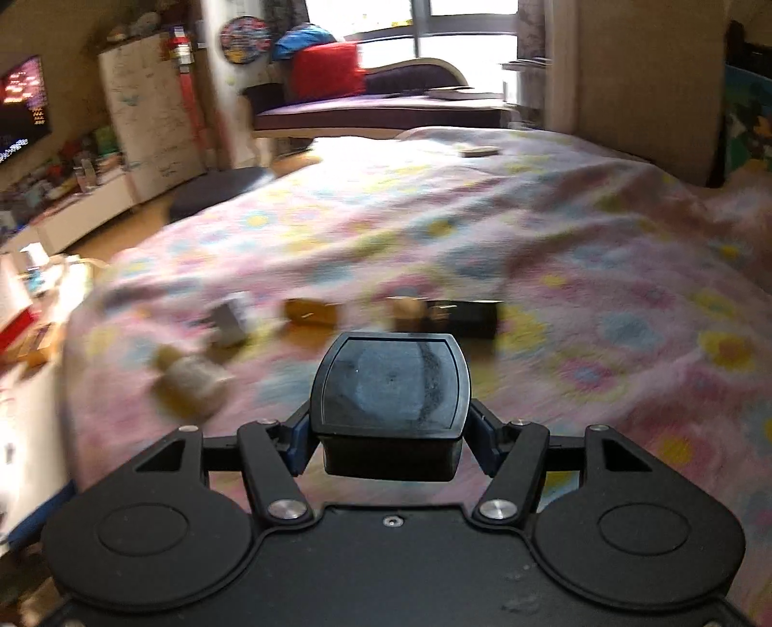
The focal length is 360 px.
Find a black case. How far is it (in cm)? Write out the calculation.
Position in the image: (475, 319)
Endpoints: (424, 318), (498, 320)
Size in the image = √((498 - 424)² + (320 - 318)²) = 74 px
Physical size ≈ 5.0 cm
Depth = focal length × physical size / size in the image = 360 × 5.0 / 74 = 24.3 cm
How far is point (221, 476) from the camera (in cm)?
18.1
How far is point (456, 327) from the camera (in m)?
0.243
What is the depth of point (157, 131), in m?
1.837
